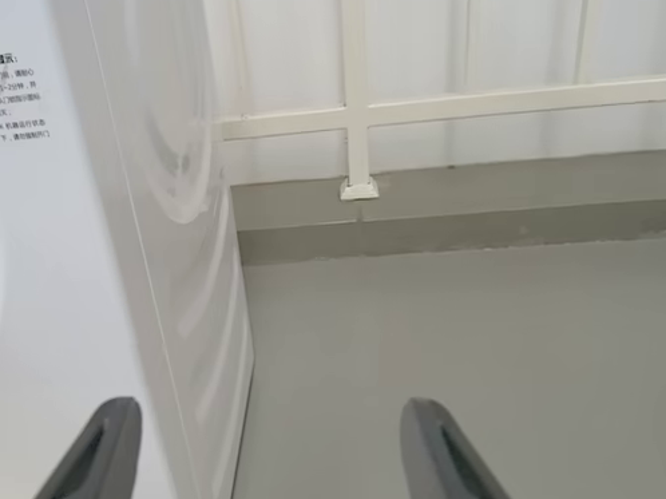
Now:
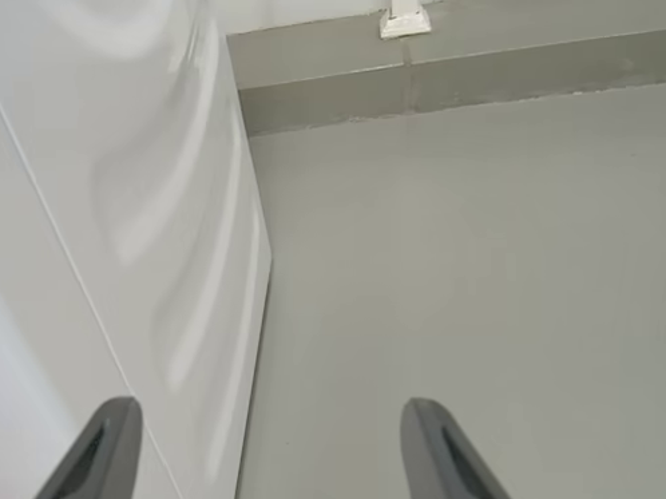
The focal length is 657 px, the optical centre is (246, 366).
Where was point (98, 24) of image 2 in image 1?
[176, 204]
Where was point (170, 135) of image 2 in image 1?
[203, 266]
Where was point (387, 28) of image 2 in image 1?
[345, 193]
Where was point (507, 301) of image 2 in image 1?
[429, 394]
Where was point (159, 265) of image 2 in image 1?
[195, 345]
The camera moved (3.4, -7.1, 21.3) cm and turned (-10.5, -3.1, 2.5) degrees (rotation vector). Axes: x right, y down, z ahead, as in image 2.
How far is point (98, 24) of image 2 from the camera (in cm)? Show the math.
Same point in image 1: (176, 204)
Lens distortion: small
With the camera's turn undone = (176, 204) rotated by (10.5, 3.1, -2.5) degrees = (198, 73)
Shift in x = 198 − 98 = 100 px
Pixels from centre = 198 − 246 = -48 px
Depth = (focal length × move right − pixels from centre × move ahead) / shift = (657 × 3.4 − (-48) × 21.3) / 100 = (2233.8 − (-1022.4)) / 100 = 3256.2 / 100 = 32.6 cm
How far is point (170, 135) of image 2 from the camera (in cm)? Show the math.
Same point in image 1: (203, 266)
Lens distortion: small
With the camera's turn undone = (203, 266) rotated by (10.5, 3.1, -2.5) degrees = (230, 140)
Shift in x = 230 − 170 = 60 px
Pixels from centre = 230 − 246 = -16 px
Depth = (focal length × move right − pixels from centre × move ahead) / shift = (657 × 3.4 − (-16) × 21.3) / 60 = (2233.8 − (-340.8)) / 60 = 2574.6 / 60 = 42.9 cm
